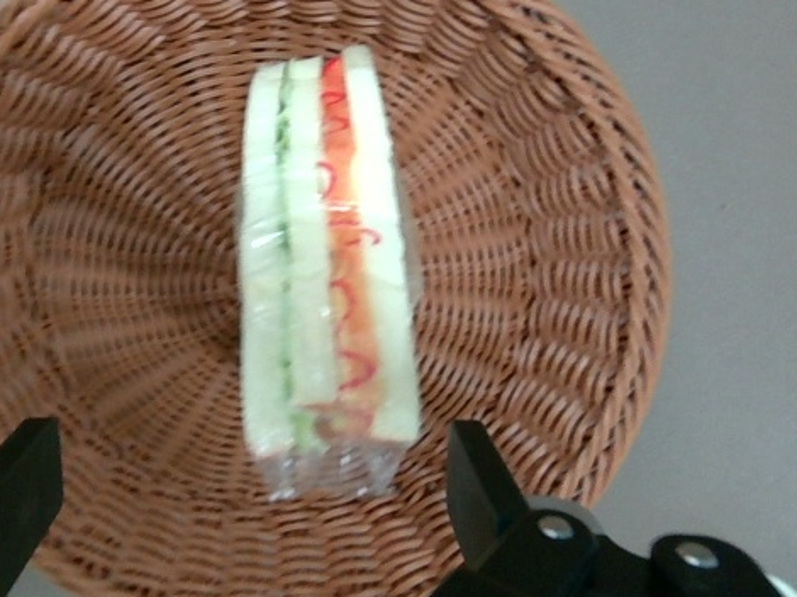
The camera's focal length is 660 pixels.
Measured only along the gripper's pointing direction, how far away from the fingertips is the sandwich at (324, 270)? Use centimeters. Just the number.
3.4
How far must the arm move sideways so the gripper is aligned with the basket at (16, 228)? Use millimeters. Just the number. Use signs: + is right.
-112
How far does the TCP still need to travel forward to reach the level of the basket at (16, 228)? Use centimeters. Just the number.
12.5
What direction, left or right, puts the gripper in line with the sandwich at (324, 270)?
right
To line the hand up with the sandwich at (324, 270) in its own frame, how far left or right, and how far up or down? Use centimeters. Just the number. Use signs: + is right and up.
1.7, 3.2
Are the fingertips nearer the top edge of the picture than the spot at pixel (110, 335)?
no
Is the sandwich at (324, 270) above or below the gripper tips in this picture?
above
